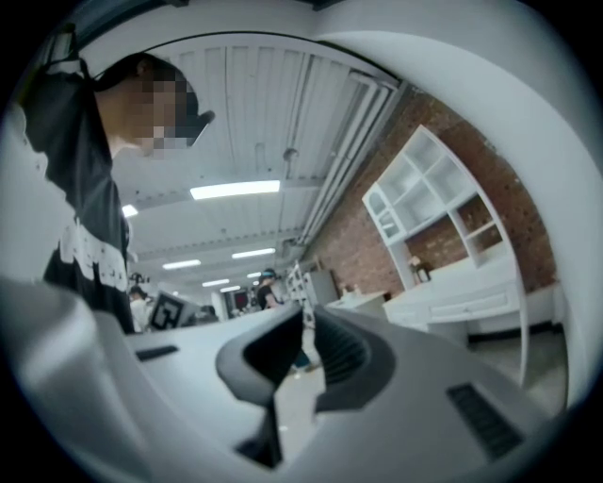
The z-distance from the camera to the surface at [323, 224] is 346 centimetres.
In the real scene, the surface at [386, 303] and the surface at [373, 238] are separated by 110 centimetres, point to point.
The surface at [227, 304] and the surface at [323, 224] sit about 384 centimetres from each other.
The camera's distance to the surface at [227, 304] is greater than its distance to the surface at [429, 238] by 265 centimetres.
The additional distance from the camera to the surface at [183, 199], beyond the surface at [405, 334], is 166 centimetres.
The scene depth at the surface at [373, 238] is 202 centimetres.
